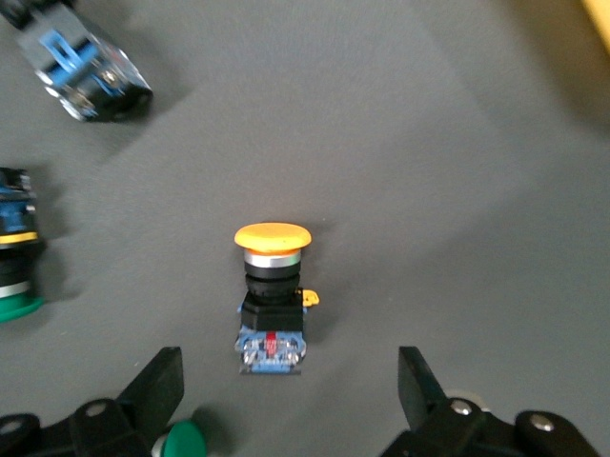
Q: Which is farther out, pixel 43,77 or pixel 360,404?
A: Pixel 360,404
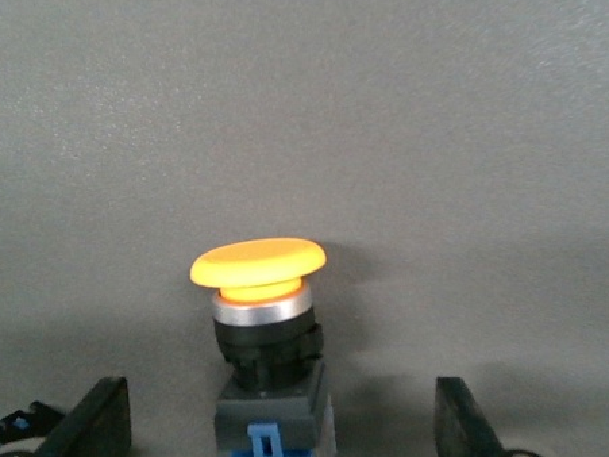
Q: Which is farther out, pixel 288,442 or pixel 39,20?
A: Pixel 39,20
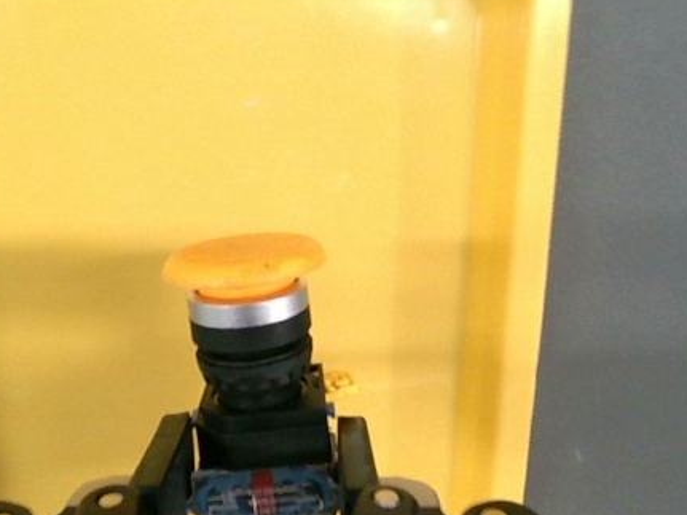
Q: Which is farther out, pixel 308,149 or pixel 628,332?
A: Pixel 628,332
